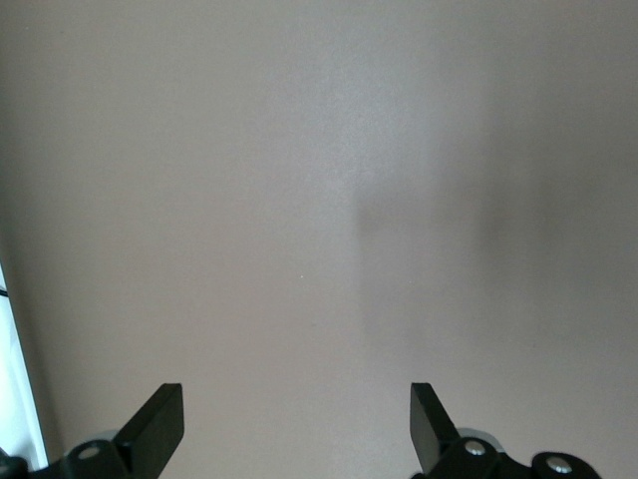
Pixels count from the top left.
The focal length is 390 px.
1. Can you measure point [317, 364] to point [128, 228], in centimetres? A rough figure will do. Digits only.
23
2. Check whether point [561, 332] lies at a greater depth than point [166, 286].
nope
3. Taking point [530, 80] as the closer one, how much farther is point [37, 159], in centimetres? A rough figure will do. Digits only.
12
